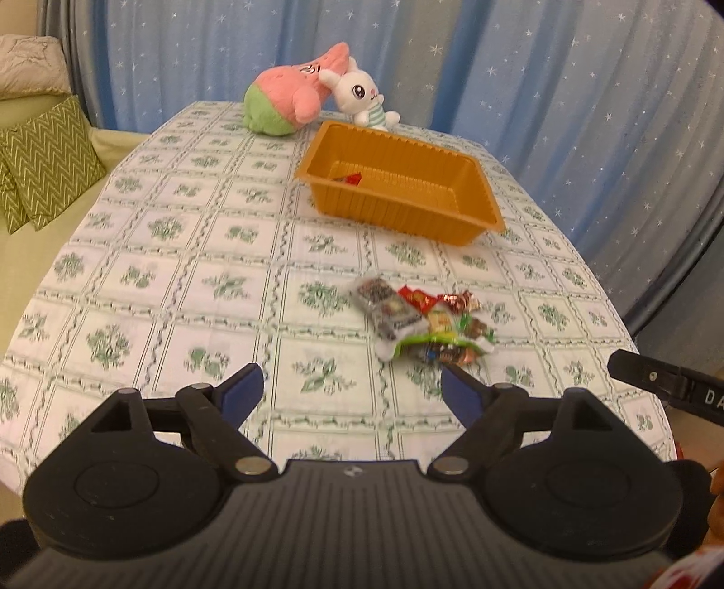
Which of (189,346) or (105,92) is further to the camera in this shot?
(105,92)

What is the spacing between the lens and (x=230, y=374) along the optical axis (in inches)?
10.27

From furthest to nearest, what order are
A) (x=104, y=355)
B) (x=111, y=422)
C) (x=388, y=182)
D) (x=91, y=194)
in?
(x=91, y=194)
(x=388, y=182)
(x=104, y=355)
(x=111, y=422)

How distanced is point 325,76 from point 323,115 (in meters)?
0.180

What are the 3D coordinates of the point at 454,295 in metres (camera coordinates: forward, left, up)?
(0.363, -0.112, -0.010)

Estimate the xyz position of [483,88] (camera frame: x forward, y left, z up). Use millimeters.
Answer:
(774, -365, 553)

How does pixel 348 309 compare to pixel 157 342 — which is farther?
pixel 348 309

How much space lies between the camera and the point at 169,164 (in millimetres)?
459

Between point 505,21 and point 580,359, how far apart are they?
84.6 cm

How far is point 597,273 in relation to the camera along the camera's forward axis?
44.01 inches

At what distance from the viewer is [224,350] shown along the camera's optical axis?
27.5cm

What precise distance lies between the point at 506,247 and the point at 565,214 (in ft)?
2.165

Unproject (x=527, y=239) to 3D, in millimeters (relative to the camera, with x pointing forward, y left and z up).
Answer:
(514, -295, 79)

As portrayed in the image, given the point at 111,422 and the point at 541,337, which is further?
the point at 541,337

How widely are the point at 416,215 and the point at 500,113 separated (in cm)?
66.0

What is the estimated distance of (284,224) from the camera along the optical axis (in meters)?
0.411

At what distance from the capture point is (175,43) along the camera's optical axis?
775 mm

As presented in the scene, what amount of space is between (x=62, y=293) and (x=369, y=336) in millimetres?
332

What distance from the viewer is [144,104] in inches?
37.53

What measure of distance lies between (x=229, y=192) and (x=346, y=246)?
18.7 centimetres

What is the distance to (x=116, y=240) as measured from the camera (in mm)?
330

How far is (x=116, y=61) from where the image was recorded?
2.677 ft

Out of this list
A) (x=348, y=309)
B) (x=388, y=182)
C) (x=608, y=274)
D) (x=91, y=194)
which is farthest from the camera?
(x=608, y=274)
